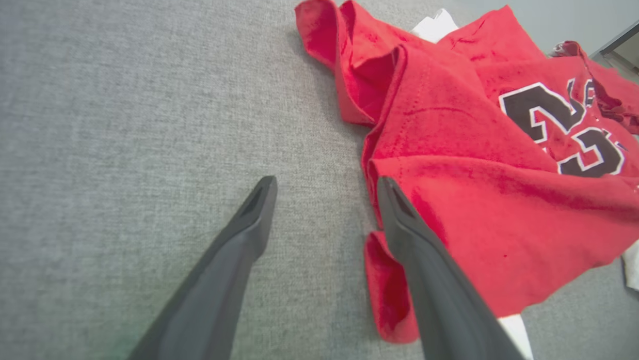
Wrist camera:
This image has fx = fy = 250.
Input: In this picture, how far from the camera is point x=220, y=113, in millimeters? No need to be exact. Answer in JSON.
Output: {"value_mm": 110}
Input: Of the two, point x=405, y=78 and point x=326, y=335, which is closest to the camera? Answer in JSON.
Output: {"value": "point x=326, y=335"}
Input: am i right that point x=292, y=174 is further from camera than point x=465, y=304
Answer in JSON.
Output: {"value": true}
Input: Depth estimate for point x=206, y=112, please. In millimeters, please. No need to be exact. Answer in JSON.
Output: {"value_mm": 108}
